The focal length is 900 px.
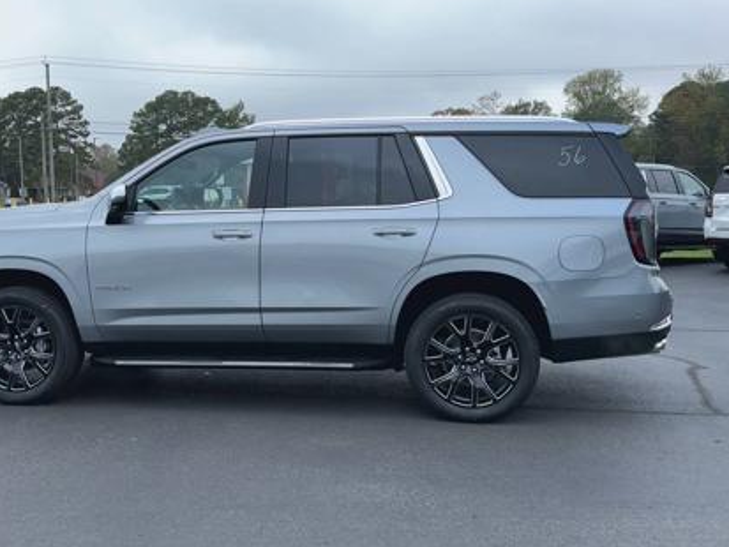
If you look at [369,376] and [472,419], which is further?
[369,376]

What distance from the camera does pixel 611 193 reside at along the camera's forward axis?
596 centimetres

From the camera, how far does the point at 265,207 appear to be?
6033 mm

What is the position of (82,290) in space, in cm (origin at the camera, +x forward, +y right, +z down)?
(607, -193, 11)

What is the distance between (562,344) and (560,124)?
1451mm

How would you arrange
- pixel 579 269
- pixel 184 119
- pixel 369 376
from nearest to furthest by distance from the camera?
pixel 579 269 < pixel 369 376 < pixel 184 119

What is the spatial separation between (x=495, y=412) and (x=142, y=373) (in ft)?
10.2

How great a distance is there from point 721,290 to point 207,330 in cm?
983

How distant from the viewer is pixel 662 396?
693 centimetres

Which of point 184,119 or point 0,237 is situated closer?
point 0,237

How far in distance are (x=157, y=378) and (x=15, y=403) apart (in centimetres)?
132

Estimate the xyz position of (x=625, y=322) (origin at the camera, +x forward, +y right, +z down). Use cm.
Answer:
(587, 165, 31)

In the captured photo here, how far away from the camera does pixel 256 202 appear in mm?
6055

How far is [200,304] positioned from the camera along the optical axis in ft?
19.6

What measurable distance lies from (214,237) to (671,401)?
3.52 m

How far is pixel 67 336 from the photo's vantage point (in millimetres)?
6146

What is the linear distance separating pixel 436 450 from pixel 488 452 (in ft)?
0.98

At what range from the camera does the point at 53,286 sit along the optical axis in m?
6.23

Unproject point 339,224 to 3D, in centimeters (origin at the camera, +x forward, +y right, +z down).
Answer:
(592, -16, -32)

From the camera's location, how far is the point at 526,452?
214 inches

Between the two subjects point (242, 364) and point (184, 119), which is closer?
point (242, 364)

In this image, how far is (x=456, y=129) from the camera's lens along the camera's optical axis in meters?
6.10

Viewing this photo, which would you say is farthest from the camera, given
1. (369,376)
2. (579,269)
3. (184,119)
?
(184,119)
